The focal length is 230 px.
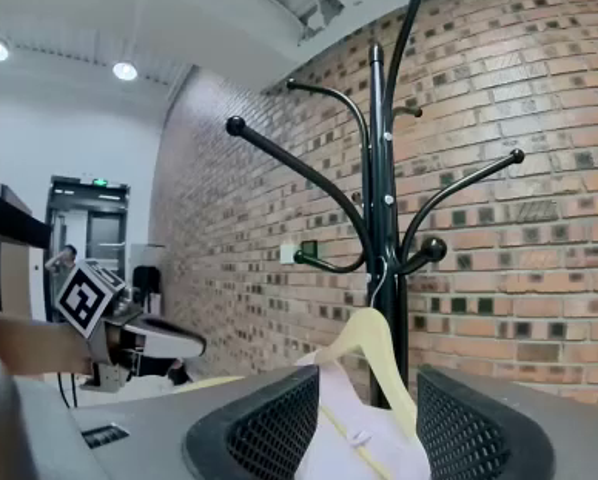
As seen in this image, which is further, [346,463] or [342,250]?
[342,250]

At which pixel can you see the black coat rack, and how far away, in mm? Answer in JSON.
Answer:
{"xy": [379, 164], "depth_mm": 309}

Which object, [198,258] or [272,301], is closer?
[272,301]

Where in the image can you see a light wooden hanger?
(379, 348)

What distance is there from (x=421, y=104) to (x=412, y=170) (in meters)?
0.26

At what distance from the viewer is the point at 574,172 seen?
31.5cm

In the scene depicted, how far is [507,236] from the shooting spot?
454 mm

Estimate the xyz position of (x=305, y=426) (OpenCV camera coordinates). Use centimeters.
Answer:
(-0.2, 8.1, 8.6)

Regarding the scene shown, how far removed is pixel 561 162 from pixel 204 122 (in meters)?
3.25

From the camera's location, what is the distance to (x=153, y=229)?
5355mm

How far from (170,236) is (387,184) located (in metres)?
3.87

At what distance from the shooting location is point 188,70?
5.00 m

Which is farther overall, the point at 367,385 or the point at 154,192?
the point at 154,192

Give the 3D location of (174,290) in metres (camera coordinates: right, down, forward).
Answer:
(-1.758, 0.677, 3.221)

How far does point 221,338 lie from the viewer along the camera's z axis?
1.88m

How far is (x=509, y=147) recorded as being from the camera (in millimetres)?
455

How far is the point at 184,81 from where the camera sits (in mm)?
5249

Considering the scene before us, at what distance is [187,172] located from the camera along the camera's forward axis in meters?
3.01

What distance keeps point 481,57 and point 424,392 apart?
38.08 inches
